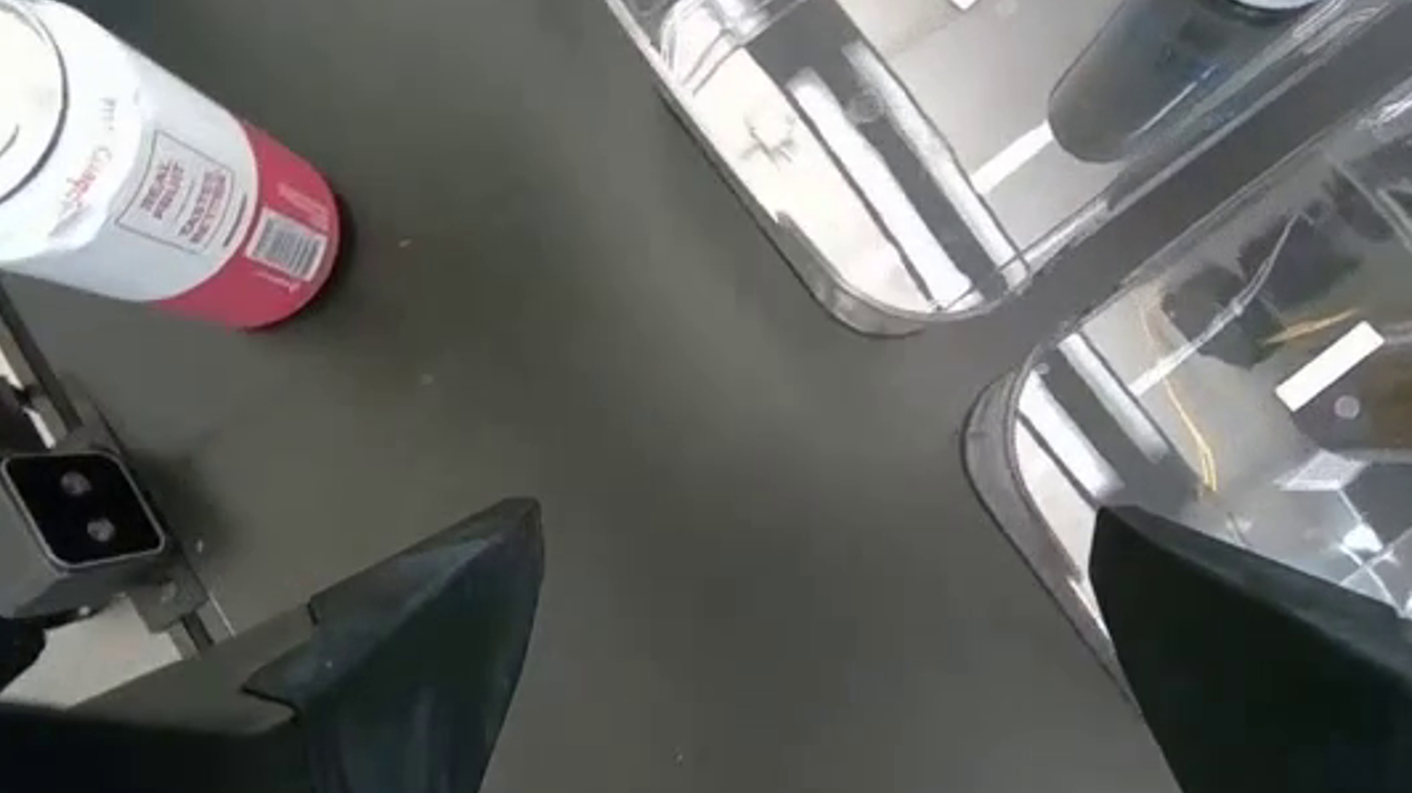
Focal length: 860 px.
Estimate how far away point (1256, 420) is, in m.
0.291
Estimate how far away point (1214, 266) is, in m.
0.297
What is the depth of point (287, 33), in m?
0.326
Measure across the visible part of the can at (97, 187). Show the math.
Real size ≈ 6.3 cm
Endpoints: (72, 287), (132, 48)
Size in pixels = √((132 - 72)² + (287 - 48)²) = 246 px
